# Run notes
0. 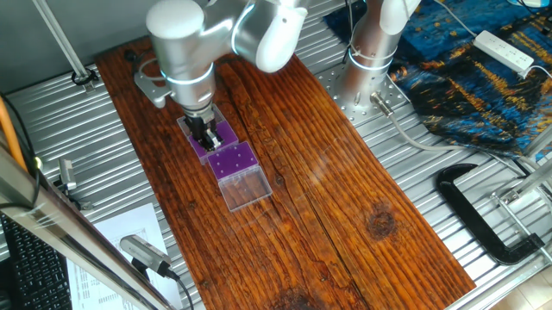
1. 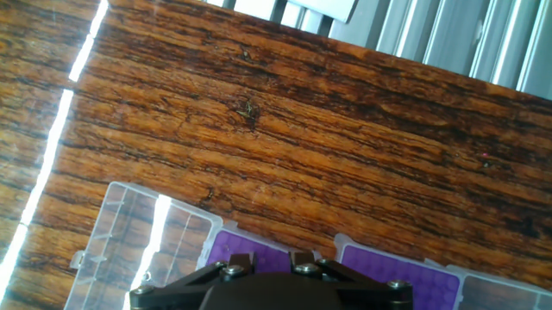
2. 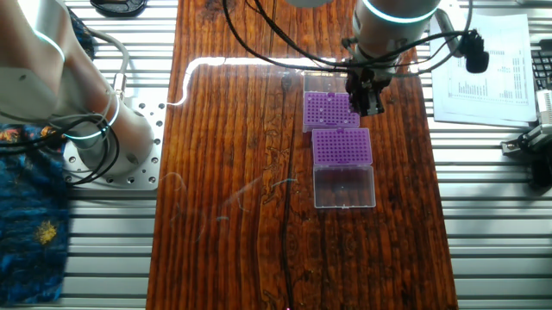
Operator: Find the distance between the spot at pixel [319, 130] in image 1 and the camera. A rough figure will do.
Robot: 31 centimetres.
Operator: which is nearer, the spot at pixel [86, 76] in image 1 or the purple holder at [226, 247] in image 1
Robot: The purple holder at [226, 247] in image 1.
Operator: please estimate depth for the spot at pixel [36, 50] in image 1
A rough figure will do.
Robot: 32 centimetres.
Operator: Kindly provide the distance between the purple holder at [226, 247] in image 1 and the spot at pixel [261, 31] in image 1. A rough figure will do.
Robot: 17 centimetres.
